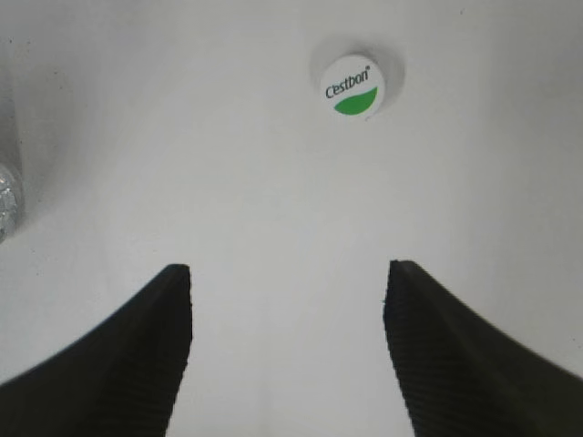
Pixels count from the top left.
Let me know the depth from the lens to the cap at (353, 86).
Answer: approx. 0.206 metres
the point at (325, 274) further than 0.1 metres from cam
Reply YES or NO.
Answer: YES
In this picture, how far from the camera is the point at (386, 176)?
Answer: approx. 0.227 metres
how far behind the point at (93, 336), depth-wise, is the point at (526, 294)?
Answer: approx. 0.143 metres
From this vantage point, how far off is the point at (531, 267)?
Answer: approx. 0.222 metres
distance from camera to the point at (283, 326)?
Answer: approx. 0.265 metres
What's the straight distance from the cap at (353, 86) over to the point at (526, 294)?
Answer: approx. 0.135 metres
